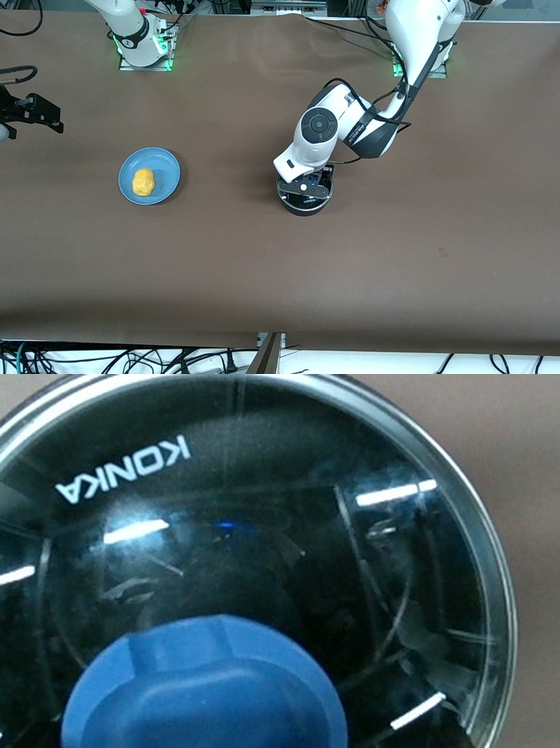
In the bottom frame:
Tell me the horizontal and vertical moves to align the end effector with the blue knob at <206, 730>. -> left by 0.7 cm; up by 1.6 cm
